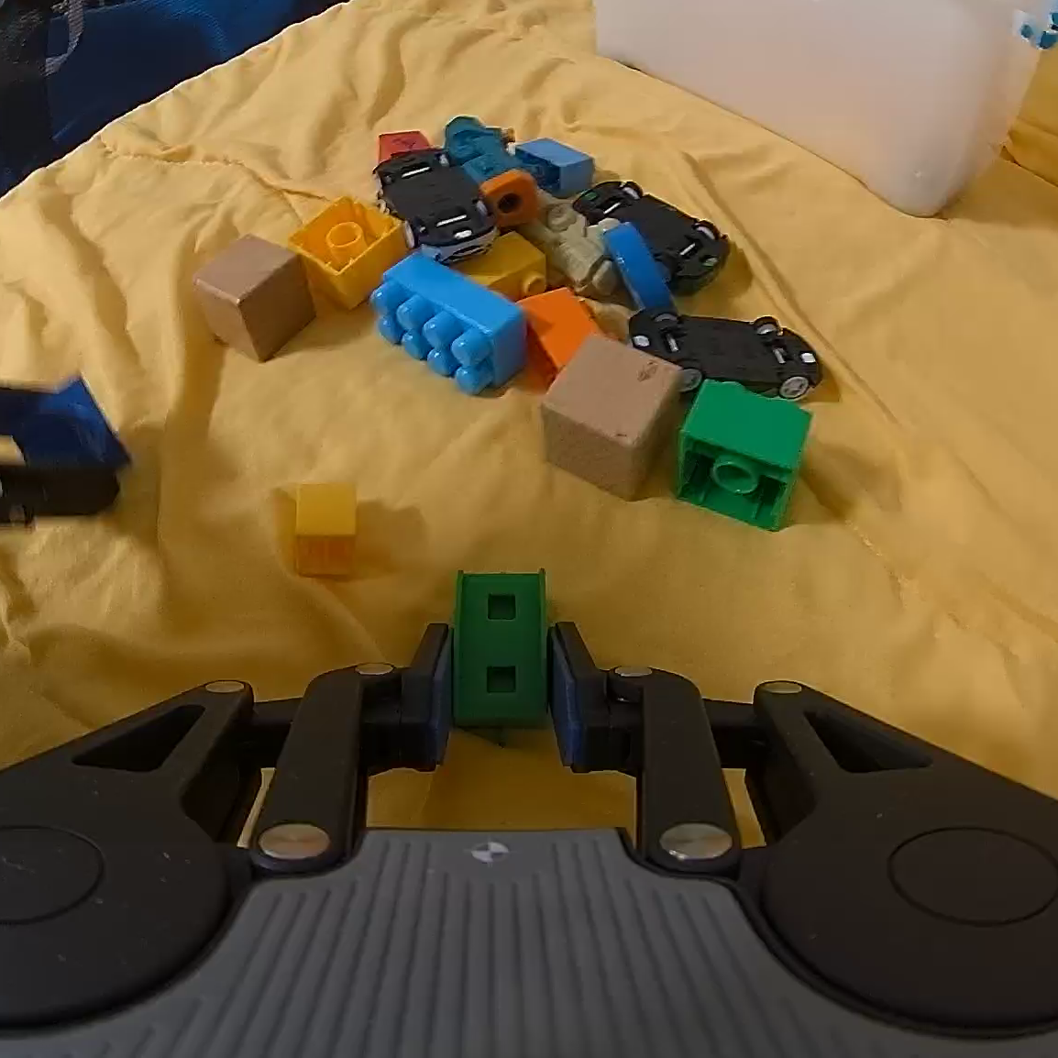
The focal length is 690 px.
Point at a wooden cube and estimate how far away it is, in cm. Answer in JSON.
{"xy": [611, 414], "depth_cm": 17.5}
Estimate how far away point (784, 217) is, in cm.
27.0
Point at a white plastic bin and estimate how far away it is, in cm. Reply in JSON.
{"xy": [811, 23], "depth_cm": 24.6}
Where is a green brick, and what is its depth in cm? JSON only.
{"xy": [743, 454], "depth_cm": 16.4}
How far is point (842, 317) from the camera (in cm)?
23.4
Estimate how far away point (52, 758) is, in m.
0.063
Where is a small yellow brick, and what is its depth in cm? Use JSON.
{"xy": [325, 529], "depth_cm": 17.1}
